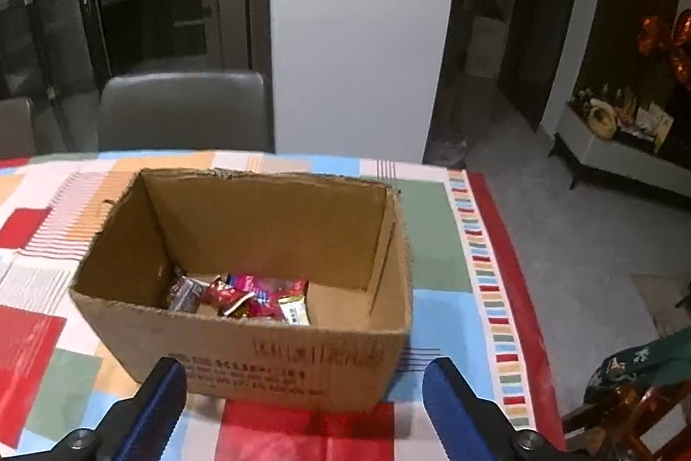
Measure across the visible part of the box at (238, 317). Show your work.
Real span ≈ 19.3 cm
Edge pixels: (230, 397), (255, 173)
Apparent span = √((255 - 230)² + (397 - 173)²) = 225 px
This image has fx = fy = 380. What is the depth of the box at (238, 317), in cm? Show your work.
Depth = focal length · real span / apparent span = 380 · 19.3 / 225 = 32.6 cm
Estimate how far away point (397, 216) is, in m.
0.284
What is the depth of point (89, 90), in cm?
141.4
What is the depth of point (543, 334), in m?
1.175
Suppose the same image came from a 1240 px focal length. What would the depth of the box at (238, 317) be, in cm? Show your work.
Depth = focal length · real span / apparent span = 1240 · 19.3 / 225 = 106.4 cm
